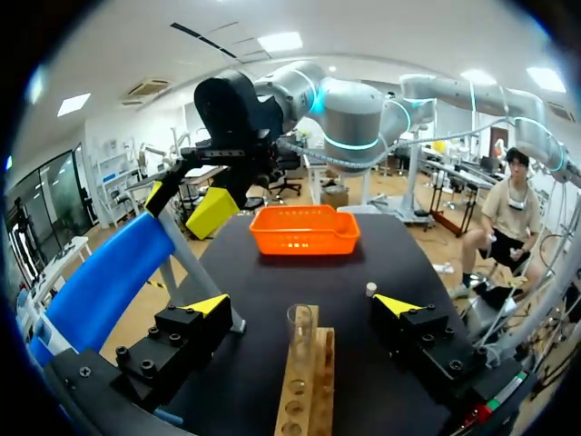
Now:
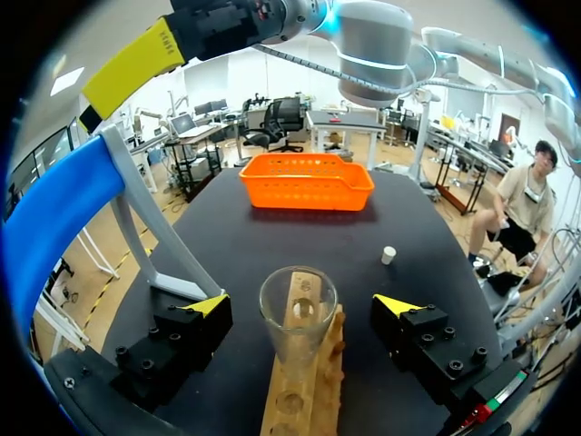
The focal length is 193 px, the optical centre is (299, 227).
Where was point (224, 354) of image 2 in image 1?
[247, 367]
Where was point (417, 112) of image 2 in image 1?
[409, 139]
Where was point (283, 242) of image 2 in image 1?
[288, 284]
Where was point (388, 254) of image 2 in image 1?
[369, 289]
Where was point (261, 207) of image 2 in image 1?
[269, 254]
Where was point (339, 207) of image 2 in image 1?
[331, 252]
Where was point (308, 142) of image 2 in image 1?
[305, 178]
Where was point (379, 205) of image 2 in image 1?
[366, 247]
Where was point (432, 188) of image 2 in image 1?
[426, 215]
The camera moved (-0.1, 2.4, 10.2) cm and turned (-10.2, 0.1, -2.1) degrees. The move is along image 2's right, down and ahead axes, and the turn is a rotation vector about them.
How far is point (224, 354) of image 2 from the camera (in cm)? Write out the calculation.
Match in image 1: (247, 367)
Lens distortion: too large to triangulate
Depth by eye: about 19.7 cm
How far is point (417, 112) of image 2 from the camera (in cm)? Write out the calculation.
Match in image 1: (409, 139)
Lens distortion: too large to triangulate
Depth by eye: about 355.2 cm
